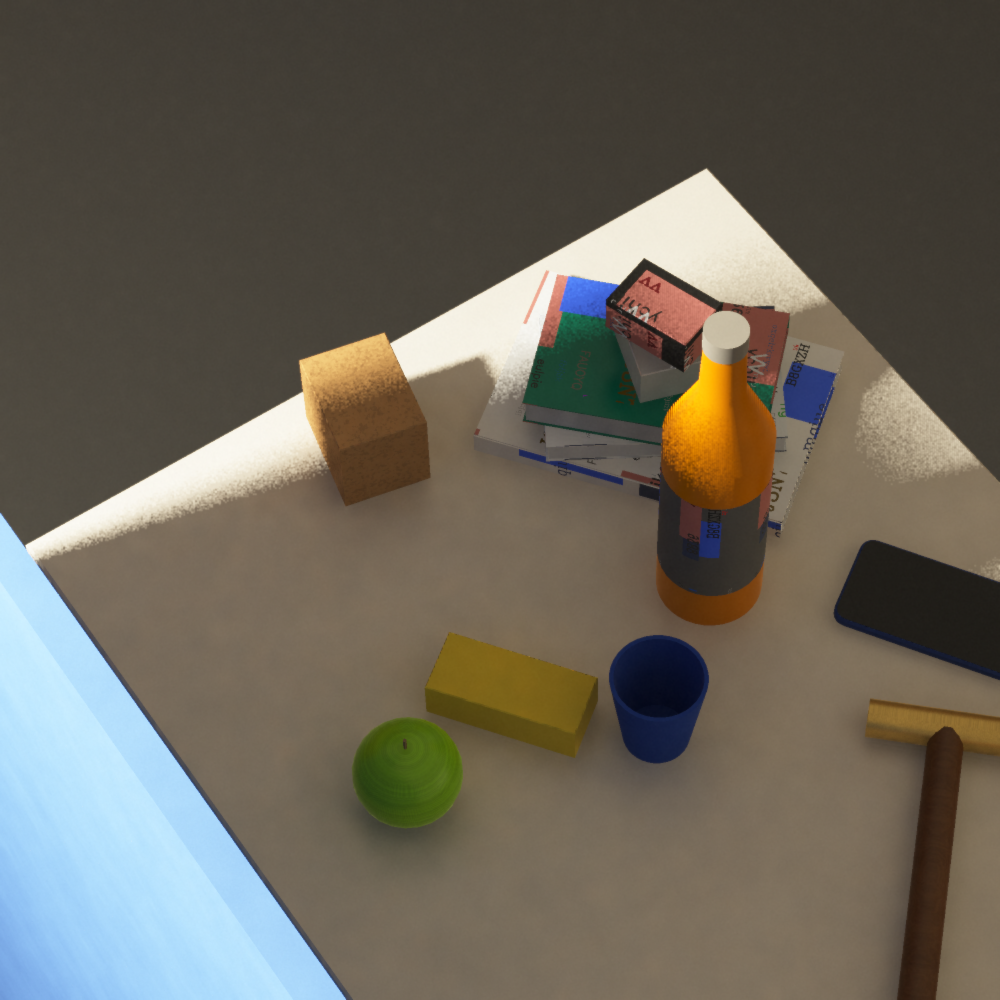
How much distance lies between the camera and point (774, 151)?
3.331 m

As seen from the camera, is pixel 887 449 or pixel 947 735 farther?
pixel 887 449

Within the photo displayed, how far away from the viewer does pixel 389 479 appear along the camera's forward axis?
228.6cm

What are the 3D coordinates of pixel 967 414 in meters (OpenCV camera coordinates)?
(0.466, -0.085, 3.141)

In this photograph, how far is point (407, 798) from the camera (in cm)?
209.8

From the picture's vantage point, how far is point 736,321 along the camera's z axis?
2.005 m

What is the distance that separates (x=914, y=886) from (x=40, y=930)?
1.964 ft

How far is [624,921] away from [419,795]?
0.161m

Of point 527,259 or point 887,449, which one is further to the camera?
point 527,259

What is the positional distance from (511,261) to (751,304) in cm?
89.3

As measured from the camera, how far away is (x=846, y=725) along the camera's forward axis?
2.186 metres

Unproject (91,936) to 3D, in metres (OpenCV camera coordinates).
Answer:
(-0.253, 0.270, 1.951)

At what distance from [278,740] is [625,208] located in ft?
4.050

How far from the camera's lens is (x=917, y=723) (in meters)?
2.157

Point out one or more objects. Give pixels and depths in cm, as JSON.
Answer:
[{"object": "cup", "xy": [658, 695], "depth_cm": 218.5}, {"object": "bottle", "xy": [715, 484], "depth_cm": 208.2}]

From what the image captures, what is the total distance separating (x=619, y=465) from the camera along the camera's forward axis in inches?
89.99

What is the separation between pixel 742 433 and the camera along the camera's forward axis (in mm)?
2061

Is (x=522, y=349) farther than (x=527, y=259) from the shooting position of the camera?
No
